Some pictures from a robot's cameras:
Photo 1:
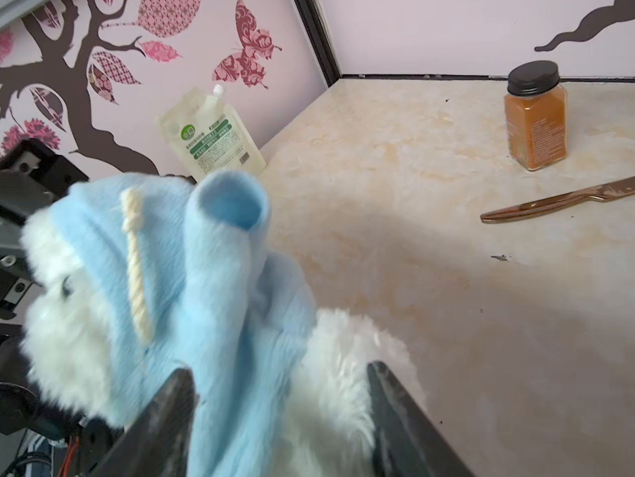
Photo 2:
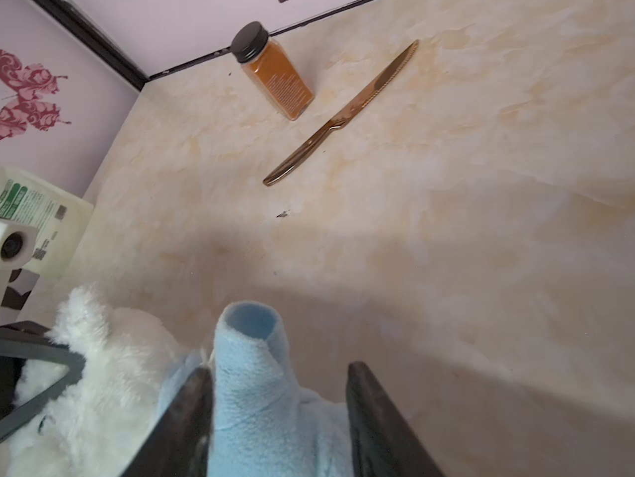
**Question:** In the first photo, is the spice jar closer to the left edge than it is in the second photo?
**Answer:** no

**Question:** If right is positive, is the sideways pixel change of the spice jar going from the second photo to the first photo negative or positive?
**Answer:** positive

